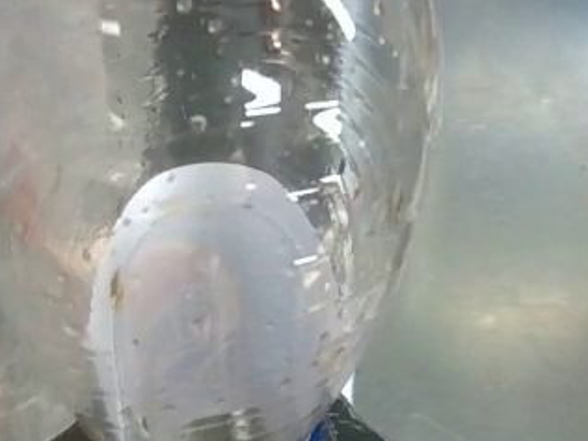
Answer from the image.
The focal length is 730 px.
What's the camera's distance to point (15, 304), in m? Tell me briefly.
The depth of point (15, 304) is 0.351 metres.

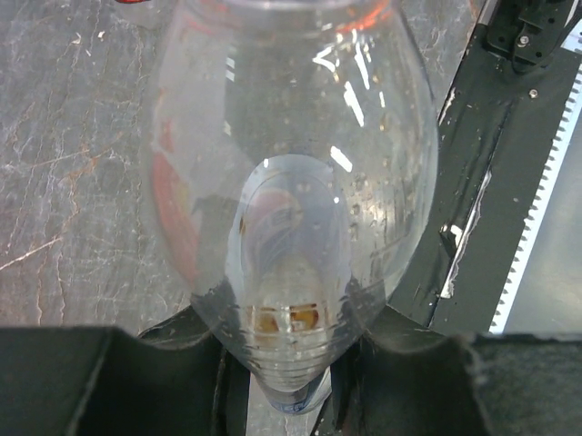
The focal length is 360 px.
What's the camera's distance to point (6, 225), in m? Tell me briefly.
The depth of point (6, 225) is 0.339 metres.

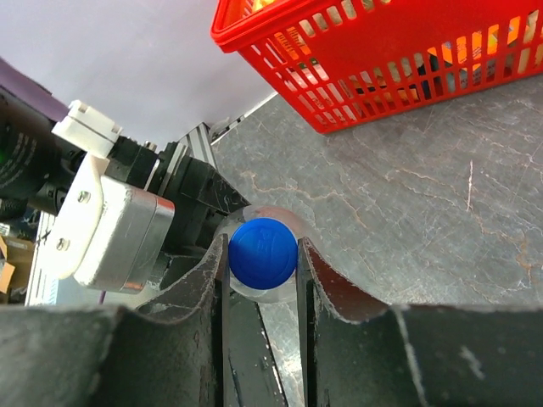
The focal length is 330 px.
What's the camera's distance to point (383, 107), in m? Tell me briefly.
The depth of point (383, 107) is 0.473 metres.

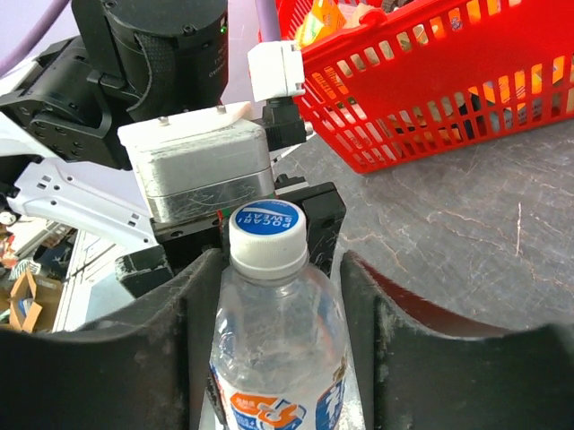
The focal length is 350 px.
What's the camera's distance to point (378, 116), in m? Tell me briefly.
The depth of point (378, 116) is 0.434 metres.

